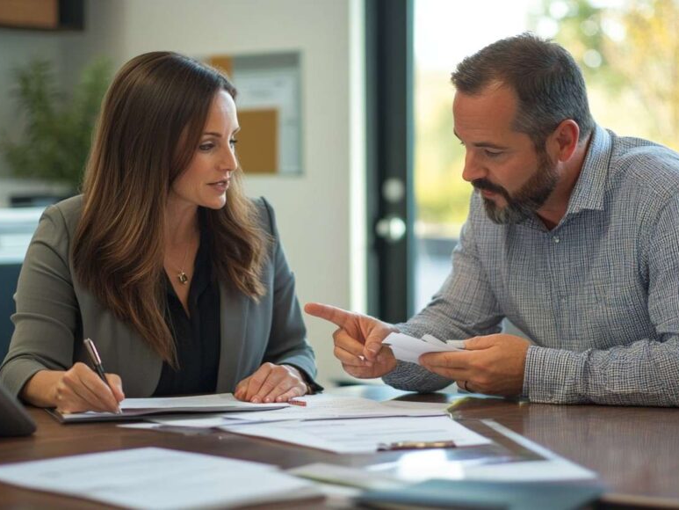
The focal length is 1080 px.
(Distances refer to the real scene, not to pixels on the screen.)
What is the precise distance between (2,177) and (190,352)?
2.81 meters

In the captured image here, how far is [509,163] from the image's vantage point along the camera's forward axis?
6.32 ft

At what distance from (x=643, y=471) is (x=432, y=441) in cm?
27

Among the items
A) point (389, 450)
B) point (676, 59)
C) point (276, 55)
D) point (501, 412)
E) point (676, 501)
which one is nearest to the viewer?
point (676, 501)

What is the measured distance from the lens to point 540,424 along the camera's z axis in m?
1.50

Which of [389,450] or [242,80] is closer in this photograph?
[389,450]

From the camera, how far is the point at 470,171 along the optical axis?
1.95 metres

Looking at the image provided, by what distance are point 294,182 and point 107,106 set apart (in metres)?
1.97

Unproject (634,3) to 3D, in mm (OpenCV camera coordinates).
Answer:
(940, -801, 3430)

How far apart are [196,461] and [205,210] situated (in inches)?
38.6

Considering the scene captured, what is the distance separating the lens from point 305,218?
158 inches

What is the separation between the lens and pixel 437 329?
2021 millimetres

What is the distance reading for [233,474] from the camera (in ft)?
3.89

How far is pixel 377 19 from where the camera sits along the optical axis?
12.9ft

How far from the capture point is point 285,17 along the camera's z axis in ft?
13.1

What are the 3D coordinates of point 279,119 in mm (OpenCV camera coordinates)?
(-222, -505, 4042)

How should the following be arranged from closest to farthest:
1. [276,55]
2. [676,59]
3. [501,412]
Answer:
[501,412], [676,59], [276,55]

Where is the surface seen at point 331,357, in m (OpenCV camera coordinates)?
(-0.03, 0.38, 3.98)

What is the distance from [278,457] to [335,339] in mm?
600

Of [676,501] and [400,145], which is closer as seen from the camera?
[676,501]

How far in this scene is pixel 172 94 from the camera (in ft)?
6.60

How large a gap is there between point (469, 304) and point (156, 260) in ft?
1.95

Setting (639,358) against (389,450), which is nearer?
(389,450)
